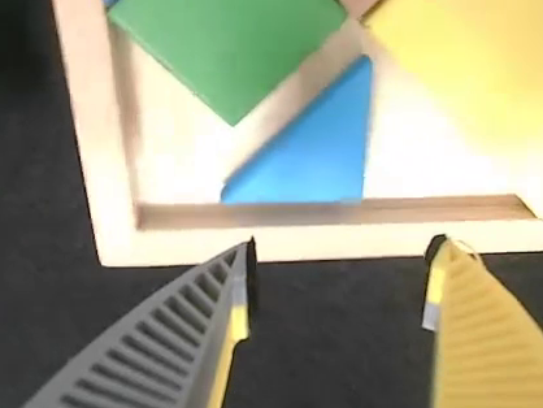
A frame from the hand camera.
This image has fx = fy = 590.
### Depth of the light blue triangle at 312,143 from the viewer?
0.143 m

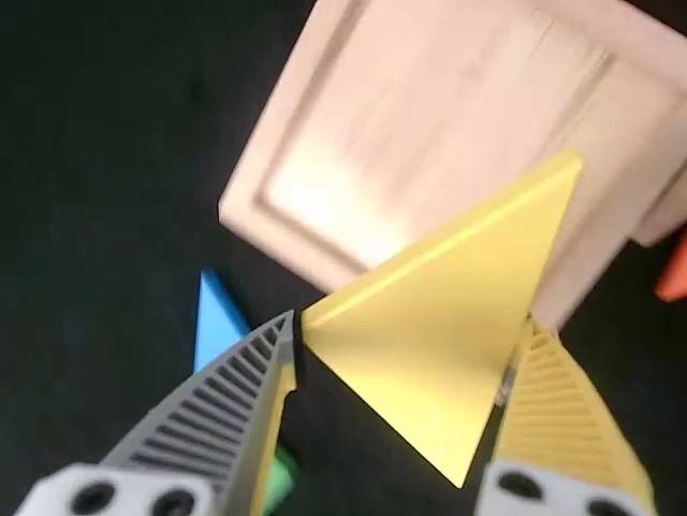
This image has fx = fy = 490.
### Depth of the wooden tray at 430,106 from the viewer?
0.162 m

